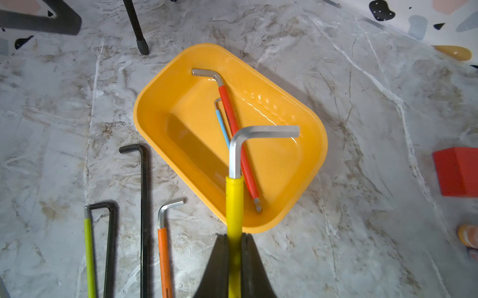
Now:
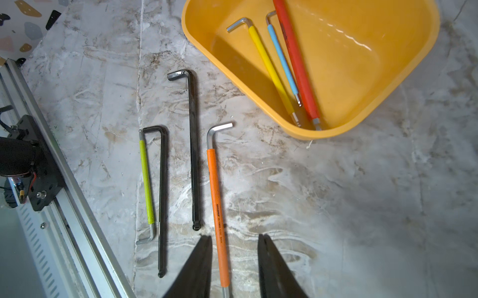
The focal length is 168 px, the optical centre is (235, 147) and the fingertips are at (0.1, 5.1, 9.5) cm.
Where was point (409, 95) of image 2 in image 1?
[321, 178]
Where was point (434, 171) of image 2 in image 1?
[341, 242]
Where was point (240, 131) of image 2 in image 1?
[191, 207]
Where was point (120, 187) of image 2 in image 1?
[56, 274]
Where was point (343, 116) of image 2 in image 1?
[277, 195]
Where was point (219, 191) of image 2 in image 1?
[169, 272]
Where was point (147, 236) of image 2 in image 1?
out of view
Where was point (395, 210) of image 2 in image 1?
[317, 278]
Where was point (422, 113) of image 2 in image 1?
[331, 193]
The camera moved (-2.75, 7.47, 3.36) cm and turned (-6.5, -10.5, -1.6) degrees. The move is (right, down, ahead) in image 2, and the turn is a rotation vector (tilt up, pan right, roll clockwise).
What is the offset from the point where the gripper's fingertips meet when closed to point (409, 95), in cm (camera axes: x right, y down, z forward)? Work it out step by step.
Match in image 1: (321, 178)
Lens distortion: small, but non-square pixels can throw off triangulation
Estimated depth ≈ 19.0 cm
Right of the camera ≈ 19.7 cm
Down from the camera ≈ -5.5 cm
From the fingertips = (right, down, depth) − fingertips = (19.7, -5.5, 19.0) − (0.1, 5.1, 9.5) = (19.6, -10.6, 9.5) cm
Between the fingers? no
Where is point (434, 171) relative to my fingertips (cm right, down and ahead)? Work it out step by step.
Match in image 1: (341, 242)
Lens distortion: small, but non-square pixels can throw off triangulation
Estimated depth ≈ 17.3 cm
Right of the camera ≈ 20.6 cm
Down from the camera ≈ 2.3 cm
From the fingertips = (right, down, depth) − fingertips = (20.6, 2.3, 17.3) − (0.1, 5.1, 9.5) = (20.5, -2.8, 7.8) cm
Between the fingers? no
